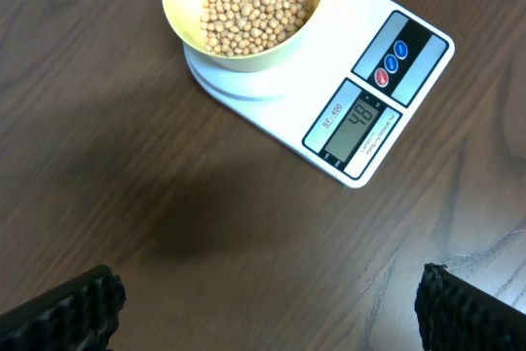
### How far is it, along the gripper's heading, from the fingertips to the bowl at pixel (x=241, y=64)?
That'd be 17 centimeters.

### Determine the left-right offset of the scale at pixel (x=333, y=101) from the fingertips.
5 centimeters to the right or so.

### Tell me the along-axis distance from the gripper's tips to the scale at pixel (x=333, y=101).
Close to 19 centimeters.

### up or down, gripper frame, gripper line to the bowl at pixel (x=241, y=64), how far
Offset is 4 centimeters up.

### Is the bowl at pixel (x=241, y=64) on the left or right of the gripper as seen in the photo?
For the bowl at pixel (x=241, y=64), it's left.

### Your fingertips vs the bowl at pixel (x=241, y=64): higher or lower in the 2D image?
In the 2D image, the fingertips appear lower than the bowl at pixel (x=241, y=64).

